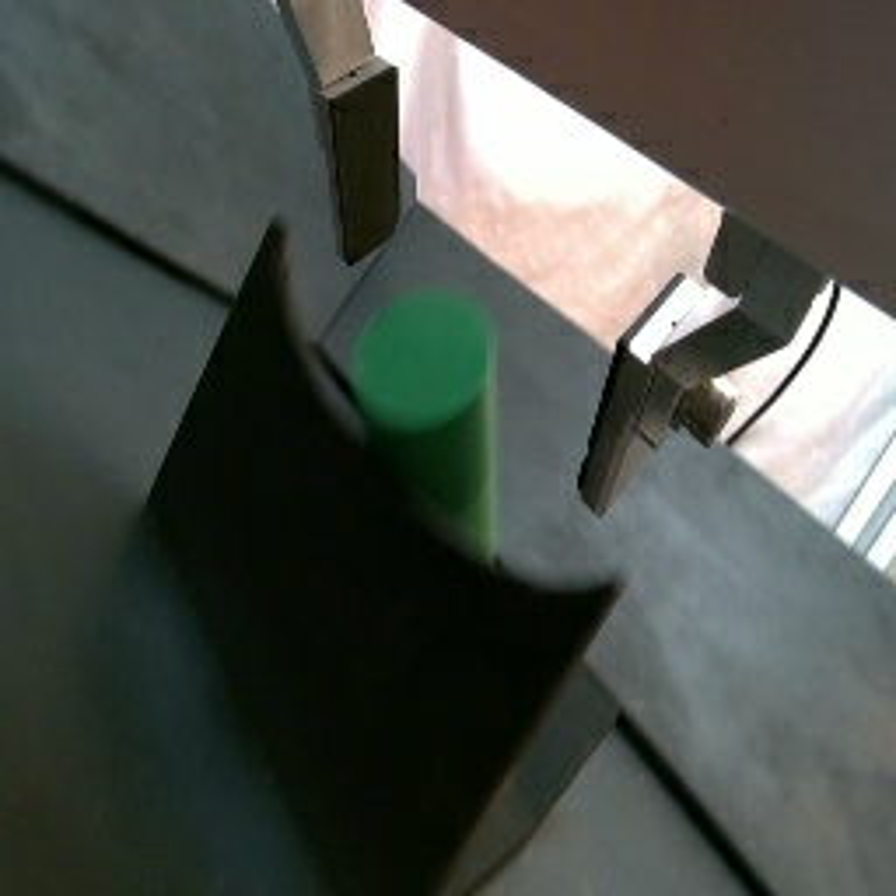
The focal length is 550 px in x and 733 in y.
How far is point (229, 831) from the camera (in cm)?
10.7
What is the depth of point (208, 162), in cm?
37.5
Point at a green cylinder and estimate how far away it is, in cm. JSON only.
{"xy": [425, 369], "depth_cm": 12.3}
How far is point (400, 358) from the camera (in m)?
0.125
